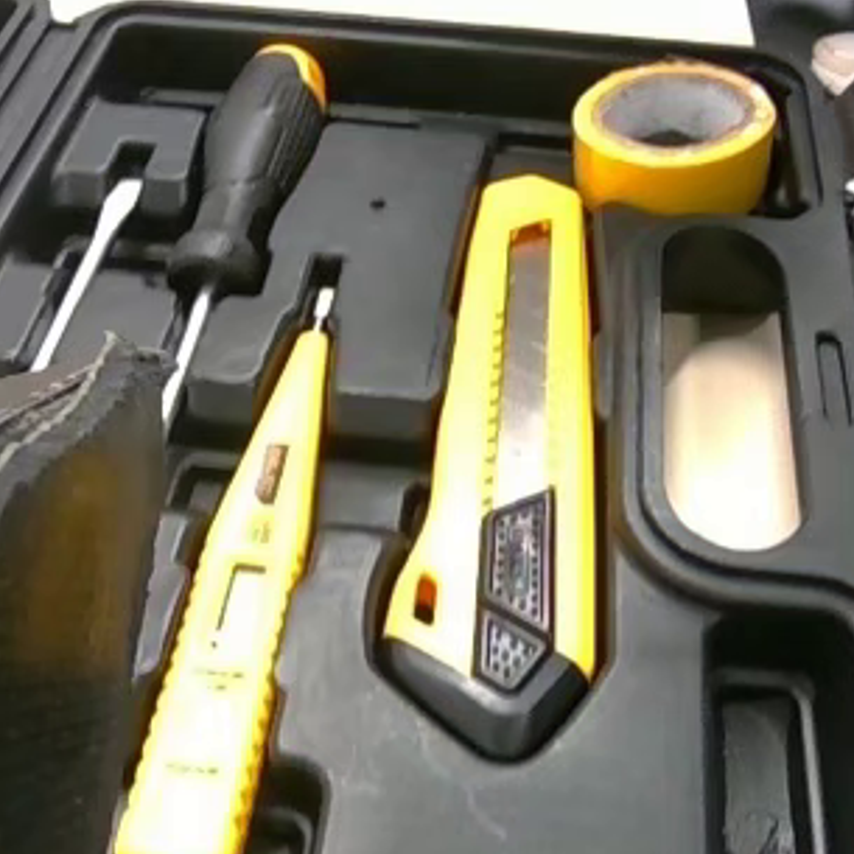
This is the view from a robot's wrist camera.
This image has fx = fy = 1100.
Query: How wide is the yellow tape at 673,133 where the fingers would close on it?
Result: 2 in.
Query: Which is more close to camera, the yellow tape at 673,133 or the yellow-handled screwdriver at 180,838?
Result: The yellow-handled screwdriver.
